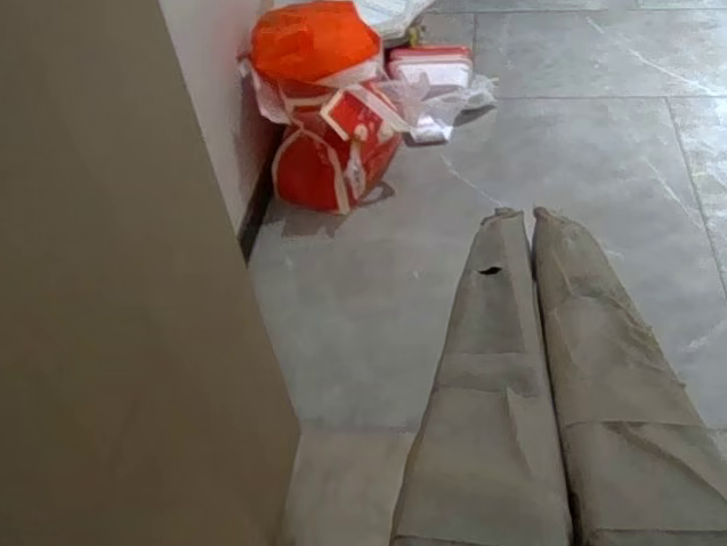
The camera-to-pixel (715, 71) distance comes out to 1.55 m.
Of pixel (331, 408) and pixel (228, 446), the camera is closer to pixel (228, 446).
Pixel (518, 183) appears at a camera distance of 1.34 m.
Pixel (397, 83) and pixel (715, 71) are 0.71 m apart.
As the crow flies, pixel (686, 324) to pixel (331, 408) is 0.53 m.
